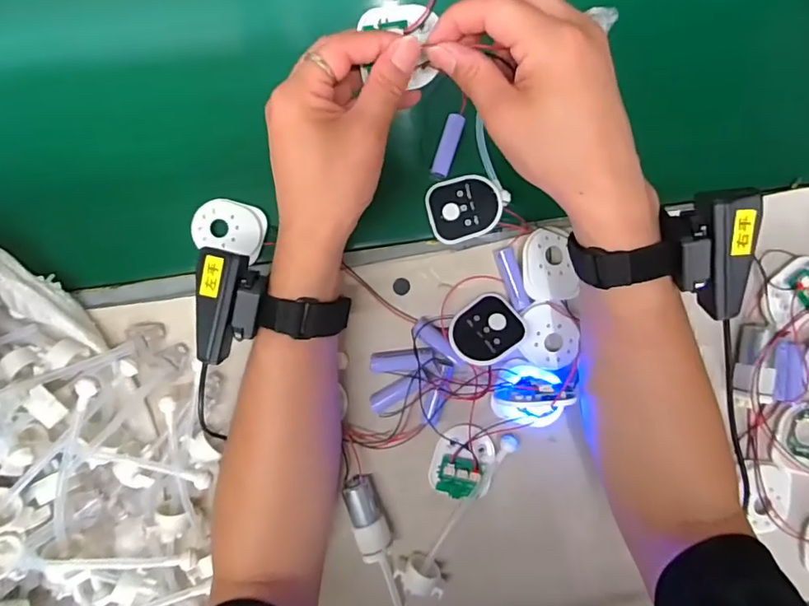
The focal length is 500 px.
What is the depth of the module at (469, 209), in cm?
39.0
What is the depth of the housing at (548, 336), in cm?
38.7
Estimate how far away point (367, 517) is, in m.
0.378
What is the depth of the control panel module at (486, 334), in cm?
38.3
